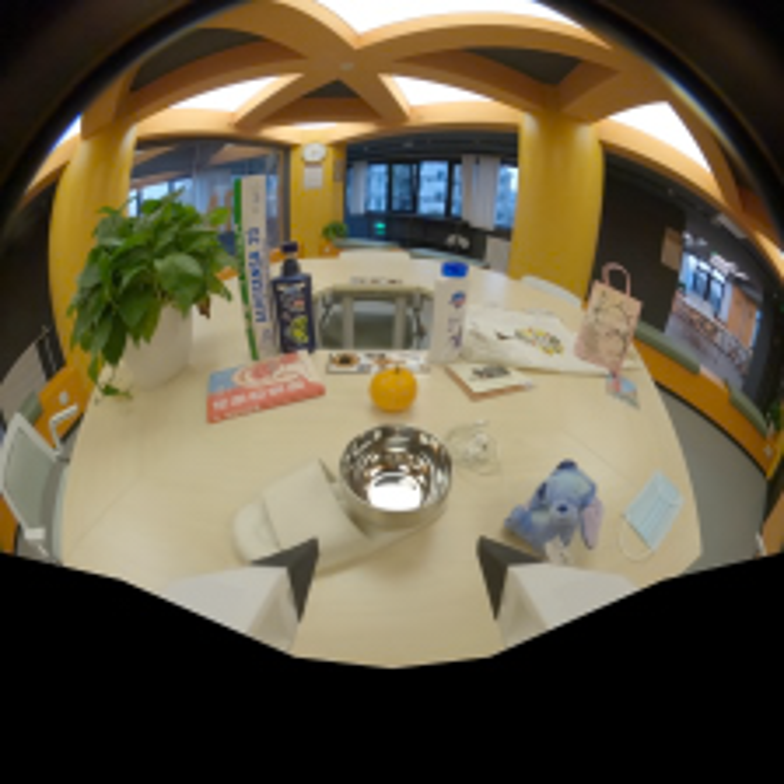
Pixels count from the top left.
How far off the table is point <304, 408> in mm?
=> 0 millimeters.
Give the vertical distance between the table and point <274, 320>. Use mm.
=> 81 millimeters.
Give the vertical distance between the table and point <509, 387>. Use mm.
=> 0 millimeters.
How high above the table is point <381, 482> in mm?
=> 46 millimeters.
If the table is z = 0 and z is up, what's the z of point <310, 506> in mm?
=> 39 millimeters.
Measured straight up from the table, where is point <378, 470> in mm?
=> 54 millimeters.
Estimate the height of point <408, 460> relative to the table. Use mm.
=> 64 millimeters.
